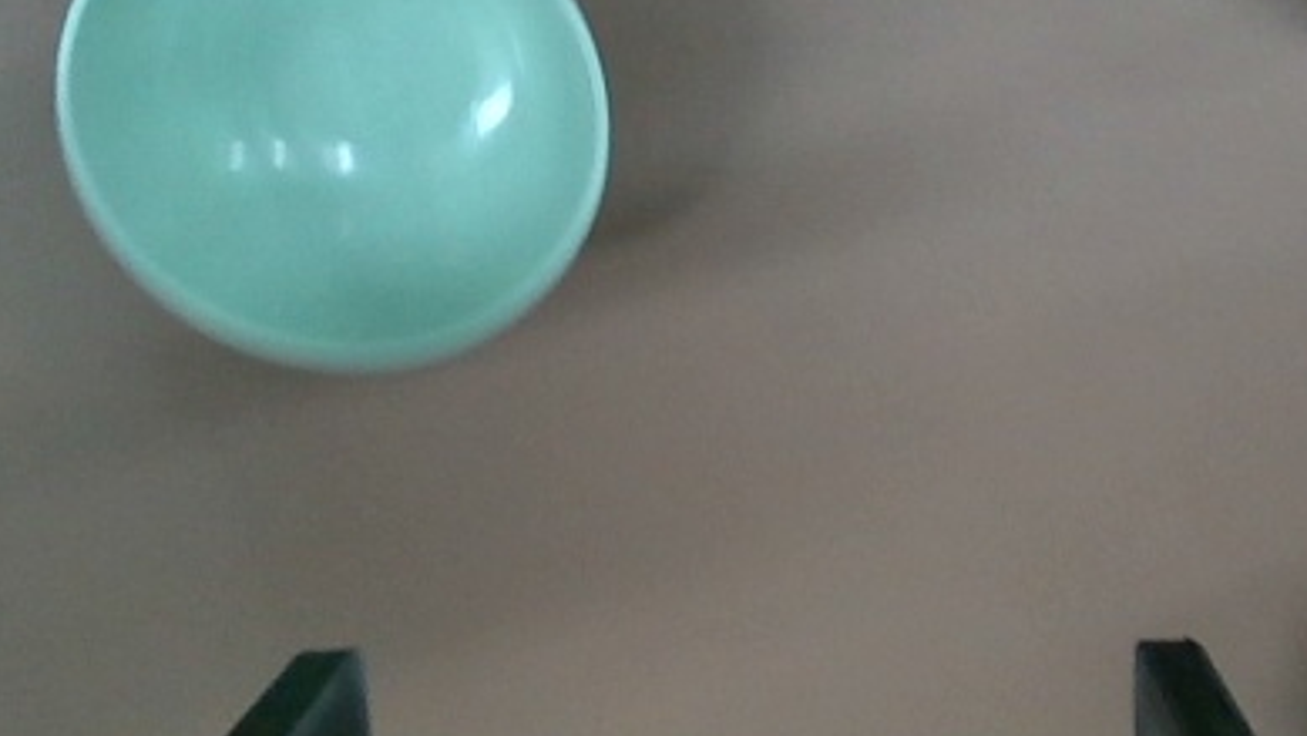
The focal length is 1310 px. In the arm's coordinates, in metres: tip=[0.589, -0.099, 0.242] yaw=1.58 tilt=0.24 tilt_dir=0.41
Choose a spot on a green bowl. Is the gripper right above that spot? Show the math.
Green bowl: pixel (337, 112)
Spot straight below the gripper: (717, 112)
Gap right in the image ≈ -0.109 m
Gap up in the image ≈ 0.008 m
Image right, in the arm's axes = (cos(yaw), sin(yaw)) = (cos(1.58), sin(1.58)) = (-0.009, 1.000)
Image up, in the arm's axes = (-sin(yaw), cos(yaw)) = (-1.000, -0.009)
Move = gap right * image right + gap up * image up = -0.109 * (-0.009, 1.000) + 0.008 * (-1.000, -0.009) = (-0.007, -0.109) m
Goal = tip + move = (0.589, -0.099) + (-0.007, -0.109) = (0.582, -0.208) m
Distance to move = sqrt((-0.007)^2 + (-0.109)^2) = 0.109 m
Lined up (within 0.02 m)? 0.109 >= 0.02, so no
